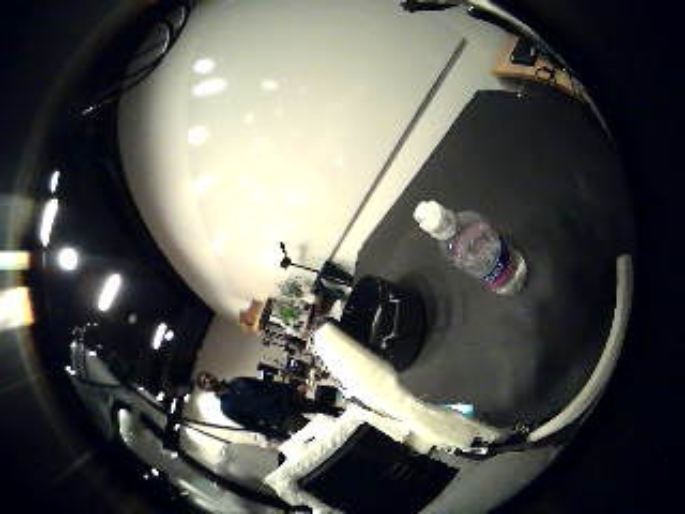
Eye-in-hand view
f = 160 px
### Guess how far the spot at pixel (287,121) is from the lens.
25.6 in.

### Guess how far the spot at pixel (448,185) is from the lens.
17.9 in.

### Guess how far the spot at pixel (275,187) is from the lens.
37.7 in.

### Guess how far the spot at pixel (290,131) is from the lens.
27.3 in.

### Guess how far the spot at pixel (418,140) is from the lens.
24.6 in.

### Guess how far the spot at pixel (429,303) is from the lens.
15.1 in.

